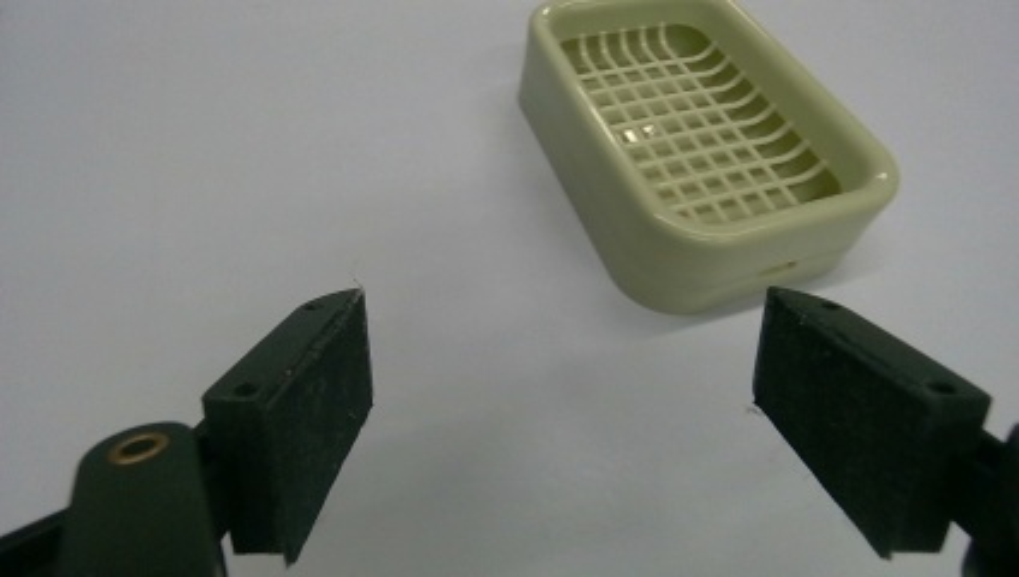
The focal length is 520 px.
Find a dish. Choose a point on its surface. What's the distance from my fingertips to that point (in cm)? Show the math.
Where the fingertips would meet: pixel (554, 323), depth ≈ 11.4 cm
Dish: pixel (702, 145), depth ≈ 17.8 cm
Forward = object depth - fingertip depth = 17.8 - 11.4 = 6.4 cm
Right of the fingertips ≈ 5.7 cm
Down from the fingertips ≈ -5.7 cm
Distance = √(forward² + right² + down²) = √(6.4² + 5.7² + (-5.7)²) = 10.3 cm
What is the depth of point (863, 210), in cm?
14.7
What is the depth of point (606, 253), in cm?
16.5
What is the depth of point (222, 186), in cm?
17.8
